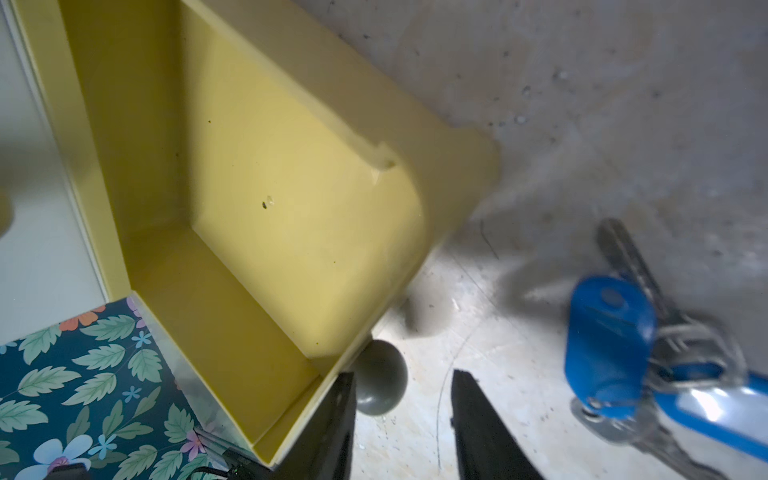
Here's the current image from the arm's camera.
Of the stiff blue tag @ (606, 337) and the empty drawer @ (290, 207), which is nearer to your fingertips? the stiff blue tag
